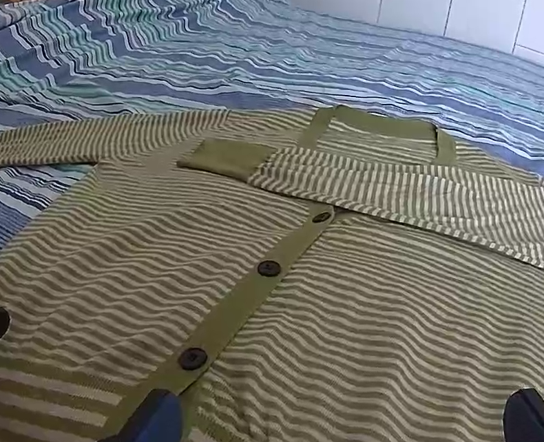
How far away does the cardigan at (334, 325) sit from the point where this was shot? A rough figure will do. Don't use digits. two hundred thirty-eight millimetres
Which is the more distant of the surface at (183, 78) and the surface at (218, 299)? the surface at (183, 78)
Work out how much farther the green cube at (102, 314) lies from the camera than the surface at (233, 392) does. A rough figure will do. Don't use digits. no green cube in view
